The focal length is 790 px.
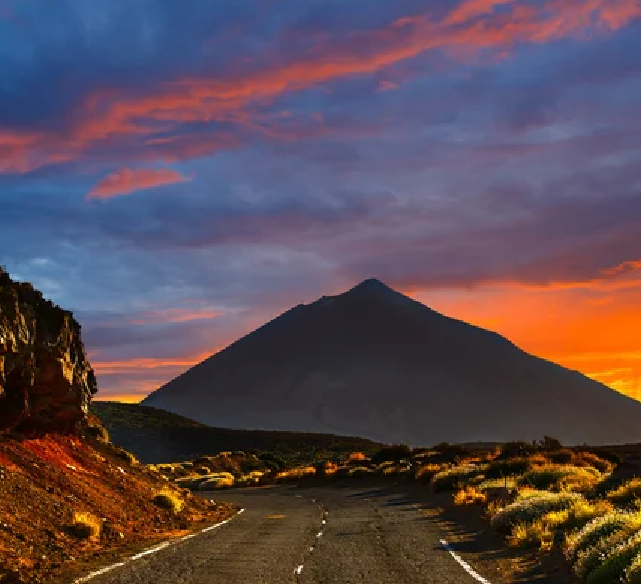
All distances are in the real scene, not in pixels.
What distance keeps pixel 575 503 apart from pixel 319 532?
322 inches

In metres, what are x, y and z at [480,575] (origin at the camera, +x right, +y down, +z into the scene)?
(3.39, 6.02, 16.76)

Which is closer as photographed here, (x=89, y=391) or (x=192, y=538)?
(x=192, y=538)

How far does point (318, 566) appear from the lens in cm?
1826

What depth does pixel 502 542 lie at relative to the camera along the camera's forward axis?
22283mm

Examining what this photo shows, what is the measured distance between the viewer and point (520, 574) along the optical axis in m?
17.2

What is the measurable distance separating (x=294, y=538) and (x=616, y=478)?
13.9 metres

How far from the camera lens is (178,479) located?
64606 mm

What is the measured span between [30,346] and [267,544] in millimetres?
13411

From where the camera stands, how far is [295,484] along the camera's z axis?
2398 inches

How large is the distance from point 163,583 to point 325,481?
1800 inches

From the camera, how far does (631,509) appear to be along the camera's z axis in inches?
925

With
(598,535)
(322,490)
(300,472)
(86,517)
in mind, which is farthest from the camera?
(300,472)

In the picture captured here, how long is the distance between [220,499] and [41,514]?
23.2 meters

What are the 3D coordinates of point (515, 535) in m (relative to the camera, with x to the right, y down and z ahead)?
(5.35, 6.65, 21.54)

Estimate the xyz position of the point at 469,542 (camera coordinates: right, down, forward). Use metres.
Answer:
(4.27, 7.17, 22.61)

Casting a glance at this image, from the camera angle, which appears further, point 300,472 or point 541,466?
point 300,472

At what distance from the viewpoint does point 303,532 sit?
26083mm

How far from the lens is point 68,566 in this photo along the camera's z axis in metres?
18.8

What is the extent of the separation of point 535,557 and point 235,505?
2383 centimetres

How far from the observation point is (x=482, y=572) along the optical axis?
17.2 metres

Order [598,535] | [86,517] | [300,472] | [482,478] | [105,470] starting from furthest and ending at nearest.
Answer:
1. [300,472]
2. [482,478]
3. [105,470]
4. [86,517]
5. [598,535]

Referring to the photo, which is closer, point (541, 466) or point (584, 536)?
point (584, 536)
